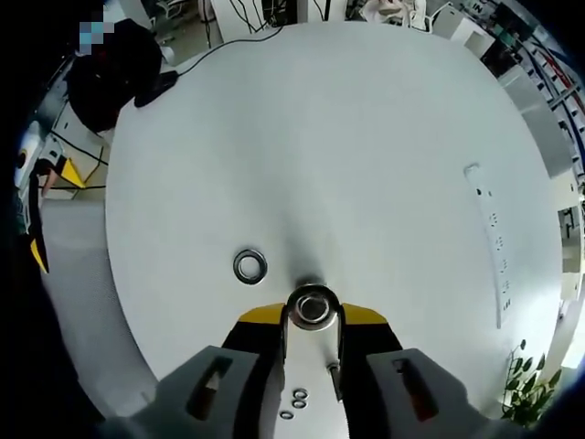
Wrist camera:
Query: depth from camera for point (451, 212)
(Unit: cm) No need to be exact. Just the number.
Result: 20
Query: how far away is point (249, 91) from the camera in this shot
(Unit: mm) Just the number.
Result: 227
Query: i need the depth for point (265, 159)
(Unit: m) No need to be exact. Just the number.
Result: 0.21
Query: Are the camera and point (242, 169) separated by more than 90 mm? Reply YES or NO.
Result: YES
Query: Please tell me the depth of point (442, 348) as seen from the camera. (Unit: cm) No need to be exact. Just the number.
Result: 17
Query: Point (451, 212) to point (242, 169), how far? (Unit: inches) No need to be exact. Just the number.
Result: 10
